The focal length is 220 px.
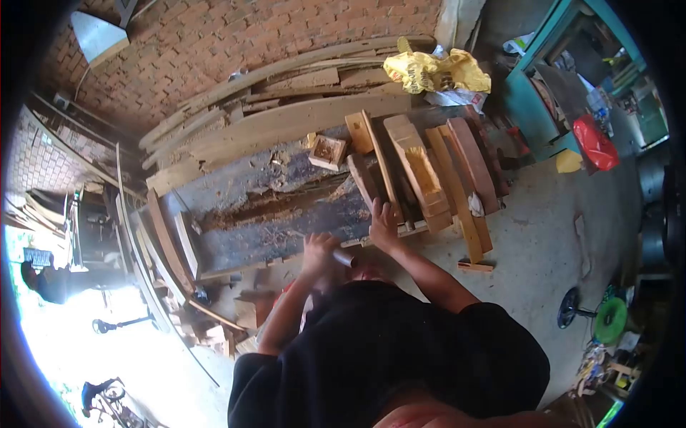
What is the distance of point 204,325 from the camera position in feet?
4.233

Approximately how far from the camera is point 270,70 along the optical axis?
1.135 meters

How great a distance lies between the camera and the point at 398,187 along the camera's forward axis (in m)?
0.665

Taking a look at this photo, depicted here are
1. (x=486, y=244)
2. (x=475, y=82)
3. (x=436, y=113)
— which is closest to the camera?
(x=486, y=244)

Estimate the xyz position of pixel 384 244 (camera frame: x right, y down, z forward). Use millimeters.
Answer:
(101, 72, 532)

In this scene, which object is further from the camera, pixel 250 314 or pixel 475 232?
pixel 250 314

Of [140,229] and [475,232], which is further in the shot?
[140,229]

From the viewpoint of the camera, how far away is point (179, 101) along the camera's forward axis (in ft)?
3.885

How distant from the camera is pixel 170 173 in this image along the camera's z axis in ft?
3.468

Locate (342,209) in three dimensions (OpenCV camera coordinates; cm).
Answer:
(-0.2, -1.5, 69.4)

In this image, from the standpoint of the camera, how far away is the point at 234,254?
2.335 feet

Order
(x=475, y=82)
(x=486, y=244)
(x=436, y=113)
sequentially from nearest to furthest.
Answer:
(x=486, y=244) < (x=436, y=113) < (x=475, y=82)

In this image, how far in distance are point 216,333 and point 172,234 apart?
0.985 metres

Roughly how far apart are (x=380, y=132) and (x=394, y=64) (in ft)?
2.453

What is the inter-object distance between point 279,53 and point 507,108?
1727 millimetres

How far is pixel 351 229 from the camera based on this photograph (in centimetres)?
68.7

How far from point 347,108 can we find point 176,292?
48.02 inches

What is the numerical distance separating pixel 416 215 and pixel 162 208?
1.073m

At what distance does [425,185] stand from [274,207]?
61.0 centimetres

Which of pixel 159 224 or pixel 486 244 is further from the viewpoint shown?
pixel 159 224

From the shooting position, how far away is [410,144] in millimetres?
663

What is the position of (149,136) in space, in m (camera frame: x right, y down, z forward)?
(-1.401, -0.566, 1.043)

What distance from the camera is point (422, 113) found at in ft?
2.265
